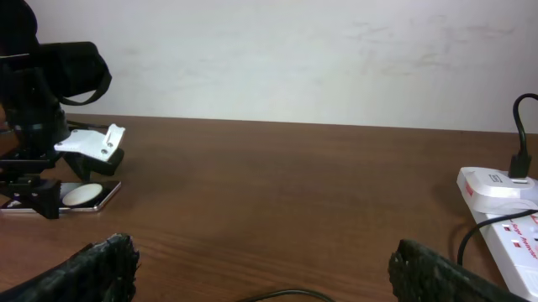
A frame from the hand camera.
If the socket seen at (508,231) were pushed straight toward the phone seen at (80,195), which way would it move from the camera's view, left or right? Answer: Left.
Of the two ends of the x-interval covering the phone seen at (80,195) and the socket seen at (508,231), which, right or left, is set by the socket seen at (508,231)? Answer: Right.
